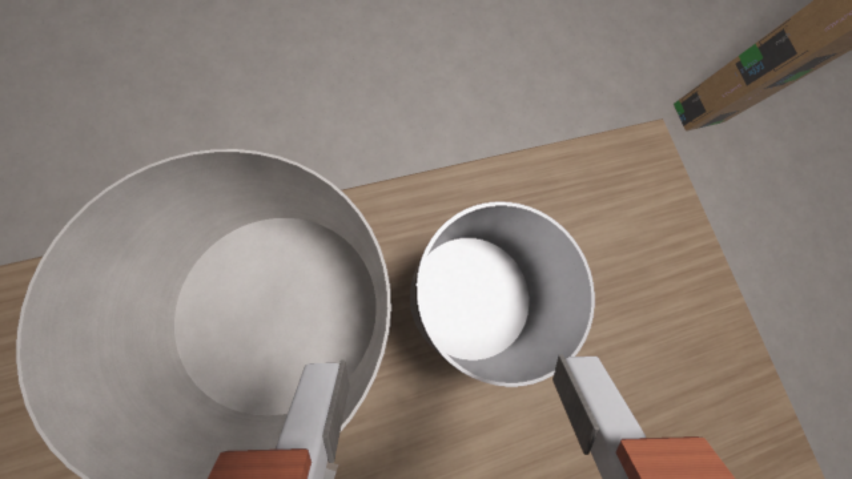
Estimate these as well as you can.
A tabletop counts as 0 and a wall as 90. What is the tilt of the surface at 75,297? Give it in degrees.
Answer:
86°.
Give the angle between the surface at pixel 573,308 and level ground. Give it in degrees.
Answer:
90°.
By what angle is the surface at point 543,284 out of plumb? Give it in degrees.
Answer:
1°.
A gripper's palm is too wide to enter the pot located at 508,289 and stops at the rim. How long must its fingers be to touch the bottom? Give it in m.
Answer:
0.09 m.
